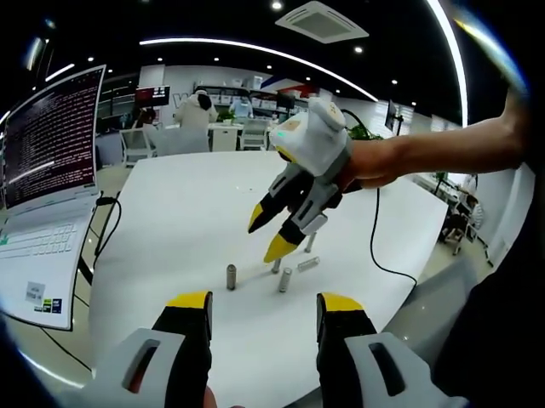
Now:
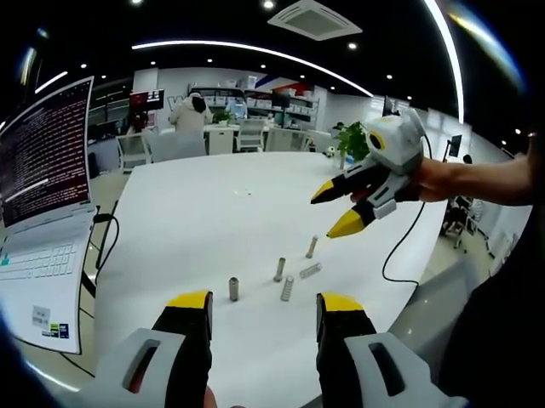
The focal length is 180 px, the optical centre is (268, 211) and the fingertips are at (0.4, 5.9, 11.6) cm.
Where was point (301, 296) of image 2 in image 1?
[298, 288]
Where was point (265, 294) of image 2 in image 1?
[262, 285]
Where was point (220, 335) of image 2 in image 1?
[217, 323]
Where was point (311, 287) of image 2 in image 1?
[309, 280]
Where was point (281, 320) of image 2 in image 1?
[279, 312]
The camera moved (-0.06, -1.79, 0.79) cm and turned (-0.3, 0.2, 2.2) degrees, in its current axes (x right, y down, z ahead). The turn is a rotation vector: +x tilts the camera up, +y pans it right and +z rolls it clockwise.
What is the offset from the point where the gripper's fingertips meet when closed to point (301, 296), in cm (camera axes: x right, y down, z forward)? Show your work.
Same point in image 1: (298, 288)
Lens distortion: too large to triangulate
Estimated depth ≈ 30.6 cm
Right of the camera ≈ 6.1 cm
Down from the camera ≈ 15.7 cm
From the fingertips = (right, down, depth) − fingertips = (6.1, 15.7, 30.6) − (0.4, 5.9, 11.6) = (5.7, 9.8, 19.0) cm
Would the fingertips close on that exact spot? no
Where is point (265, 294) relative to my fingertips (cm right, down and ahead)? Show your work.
Same point in image 1: (262, 285)
Lens distortion: too large to triangulate
Estimated depth ≈ 30.4 cm
Right of the camera ≈ -0.6 cm
Down from the camera ≈ 15.1 cm
From the fingertips = (right, down, depth) − fingertips = (-0.6, 15.1, 30.4) − (0.4, 5.9, 11.6) = (-1.0, 9.2, 18.8) cm
Would the fingertips close on that exact spot? no
